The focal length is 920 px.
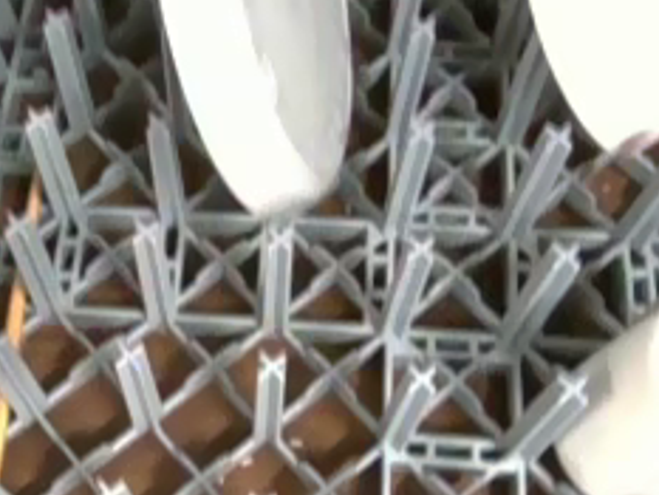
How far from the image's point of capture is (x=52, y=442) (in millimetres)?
409

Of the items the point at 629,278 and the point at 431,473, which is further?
the point at 629,278

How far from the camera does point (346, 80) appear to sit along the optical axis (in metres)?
0.458

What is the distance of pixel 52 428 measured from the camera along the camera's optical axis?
1.299 ft

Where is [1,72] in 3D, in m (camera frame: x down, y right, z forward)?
(-0.094, -0.172, 0.470)

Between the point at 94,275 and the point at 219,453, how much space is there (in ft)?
0.343

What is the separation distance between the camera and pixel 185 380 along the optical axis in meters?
0.429

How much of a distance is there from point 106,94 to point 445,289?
208 millimetres

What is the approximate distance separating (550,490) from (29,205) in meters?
0.271

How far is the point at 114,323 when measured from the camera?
0.432 m

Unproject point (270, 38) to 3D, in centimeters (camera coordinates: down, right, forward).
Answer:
(-7.7, -2.4, 35.4)

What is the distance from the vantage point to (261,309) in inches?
16.63

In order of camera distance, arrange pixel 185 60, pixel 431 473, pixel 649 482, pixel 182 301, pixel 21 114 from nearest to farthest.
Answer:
pixel 185 60
pixel 649 482
pixel 431 473
pixel 182 301
pixel 21 114

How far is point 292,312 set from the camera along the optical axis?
1.430 feet

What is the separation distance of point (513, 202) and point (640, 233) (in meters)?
0.060

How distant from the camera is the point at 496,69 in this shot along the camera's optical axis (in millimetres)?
513

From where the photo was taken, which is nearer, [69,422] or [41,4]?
[69,422]

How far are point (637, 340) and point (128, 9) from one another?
324mm

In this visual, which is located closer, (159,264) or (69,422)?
(159,264)

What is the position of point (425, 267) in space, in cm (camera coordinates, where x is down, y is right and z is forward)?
(0.8, 3.5, 37.0)

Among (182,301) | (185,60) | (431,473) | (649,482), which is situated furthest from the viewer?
(182,301)

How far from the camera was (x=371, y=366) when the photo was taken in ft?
1.426

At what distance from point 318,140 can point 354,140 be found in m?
0.102
